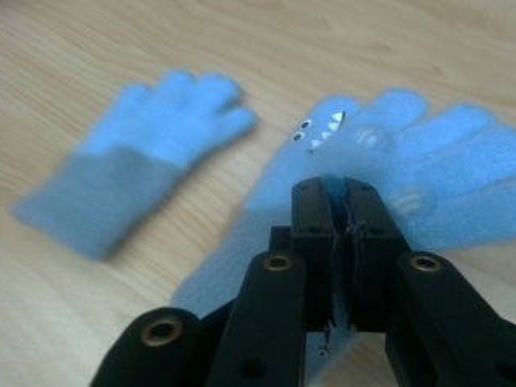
**Give the true size of the blue glove at (x=165, y=124) along its longest axis.**
Probably 0.127 m.

**If I'm looking through this camera, how far away is the blue glove at (x=165, y=124)?**
Close to 0.199 m.

